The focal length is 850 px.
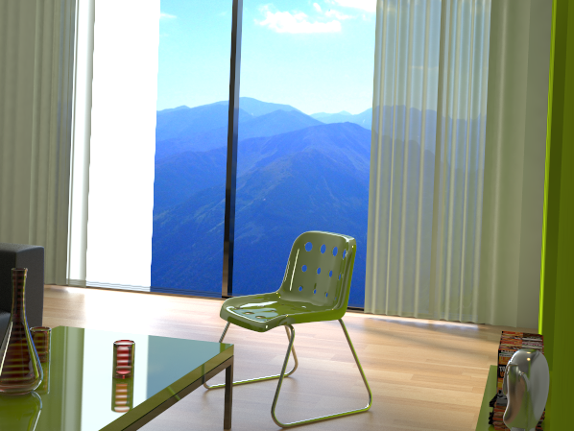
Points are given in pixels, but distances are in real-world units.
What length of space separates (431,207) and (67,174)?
275 cm

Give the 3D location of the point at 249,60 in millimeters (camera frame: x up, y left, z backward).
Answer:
(2252, 553, -12299)

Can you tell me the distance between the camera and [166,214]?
40.4 feet

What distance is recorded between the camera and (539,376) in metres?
2.18

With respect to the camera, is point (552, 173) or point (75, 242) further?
point (75, 242)

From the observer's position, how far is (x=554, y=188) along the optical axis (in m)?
3.19

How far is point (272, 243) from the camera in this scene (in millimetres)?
12523

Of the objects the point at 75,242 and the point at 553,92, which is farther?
the point at 75,242

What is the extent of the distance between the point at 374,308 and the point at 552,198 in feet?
9.04

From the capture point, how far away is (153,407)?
112 inches

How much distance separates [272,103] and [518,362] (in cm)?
1037

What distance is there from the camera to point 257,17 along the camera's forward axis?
12237 millimetres

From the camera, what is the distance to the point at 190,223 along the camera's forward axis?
12.4 metres

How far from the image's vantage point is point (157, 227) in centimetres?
1229

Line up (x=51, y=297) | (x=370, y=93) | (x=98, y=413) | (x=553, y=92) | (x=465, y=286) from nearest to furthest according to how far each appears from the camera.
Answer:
(x=98, y=413) → (x=553, y=92) → (x=465, y=286) → (x=51, y=297) → (x=370, y=93)

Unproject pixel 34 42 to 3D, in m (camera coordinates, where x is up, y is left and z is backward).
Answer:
(1.31, 1.92, -6.43)

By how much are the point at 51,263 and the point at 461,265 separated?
121 inches

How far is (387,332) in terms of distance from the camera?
5422 millimetres

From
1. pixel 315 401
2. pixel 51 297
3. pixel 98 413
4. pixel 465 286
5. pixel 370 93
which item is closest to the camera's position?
pixel 98 413

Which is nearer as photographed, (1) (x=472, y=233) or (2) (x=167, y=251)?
(1) (x=472, y=233)

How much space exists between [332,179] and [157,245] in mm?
2679

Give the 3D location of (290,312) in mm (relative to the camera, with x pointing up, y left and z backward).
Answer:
(-440, -16, -3928)

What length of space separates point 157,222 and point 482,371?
827 cm
